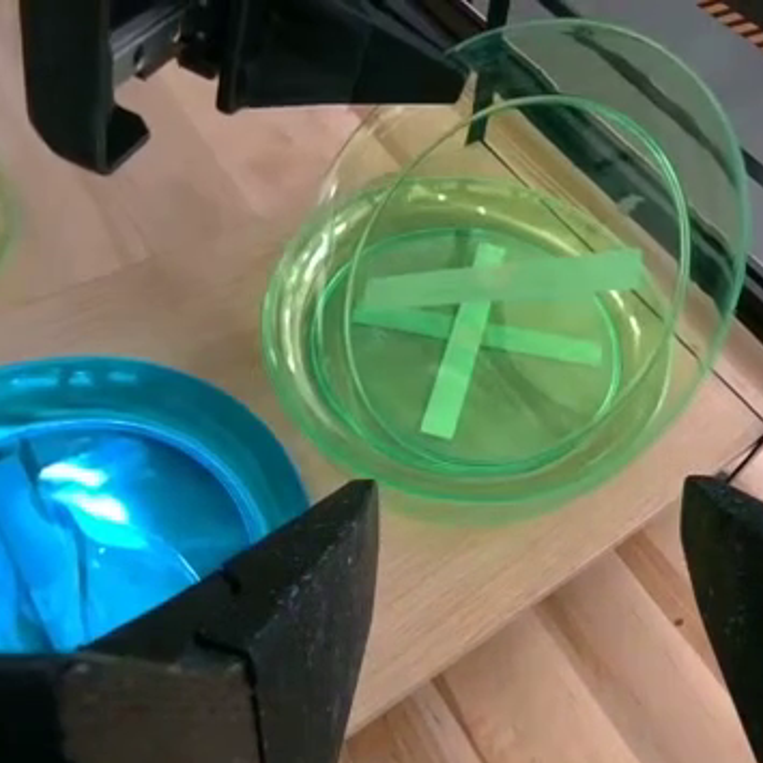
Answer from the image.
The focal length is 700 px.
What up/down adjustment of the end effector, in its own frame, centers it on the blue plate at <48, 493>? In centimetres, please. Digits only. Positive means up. -5.5
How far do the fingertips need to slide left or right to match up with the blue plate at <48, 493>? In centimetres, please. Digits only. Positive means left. 14.7
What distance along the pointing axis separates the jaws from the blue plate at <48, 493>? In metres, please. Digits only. 0.102
